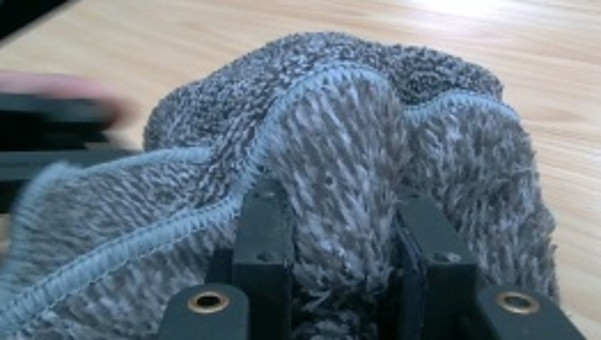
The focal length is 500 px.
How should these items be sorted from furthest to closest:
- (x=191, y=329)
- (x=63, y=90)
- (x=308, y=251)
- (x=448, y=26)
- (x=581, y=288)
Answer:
(x=448, y=26)
(x=581, y=288)
(x=63, y=90)
(x=308, y=251)
(x=191, y=329)

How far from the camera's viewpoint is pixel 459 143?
0.098 m

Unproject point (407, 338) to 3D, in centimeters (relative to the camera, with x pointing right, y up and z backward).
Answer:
(1.7, -2.8, -8.0)

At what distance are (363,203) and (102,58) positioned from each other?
380 millimetres

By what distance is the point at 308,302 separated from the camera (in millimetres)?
82

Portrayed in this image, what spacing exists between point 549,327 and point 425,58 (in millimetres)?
75

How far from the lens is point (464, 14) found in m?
0.358

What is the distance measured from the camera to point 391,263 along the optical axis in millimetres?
84

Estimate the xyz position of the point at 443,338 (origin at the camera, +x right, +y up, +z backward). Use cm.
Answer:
(2.2, -2.6, -7.6)

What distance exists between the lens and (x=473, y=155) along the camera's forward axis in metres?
0.099

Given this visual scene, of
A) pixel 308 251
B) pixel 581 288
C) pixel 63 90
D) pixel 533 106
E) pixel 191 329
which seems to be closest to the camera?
pixel 191 329

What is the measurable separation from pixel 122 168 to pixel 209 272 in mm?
30

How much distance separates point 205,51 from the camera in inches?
15.21

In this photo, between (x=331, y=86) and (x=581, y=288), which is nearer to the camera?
(x=331, y=86)

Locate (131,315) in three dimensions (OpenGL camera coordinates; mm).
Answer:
(-29, -25, -85)

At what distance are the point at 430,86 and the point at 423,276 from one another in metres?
0.055

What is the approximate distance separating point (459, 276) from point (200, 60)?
33.5 centimetres

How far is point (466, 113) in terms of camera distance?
3.99 inches

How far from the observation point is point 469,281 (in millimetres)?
74

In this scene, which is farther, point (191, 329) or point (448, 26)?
point (448, 26)

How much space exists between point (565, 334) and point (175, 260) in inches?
2.42

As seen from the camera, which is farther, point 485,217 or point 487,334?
point 485,217

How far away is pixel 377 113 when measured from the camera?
9.1cm
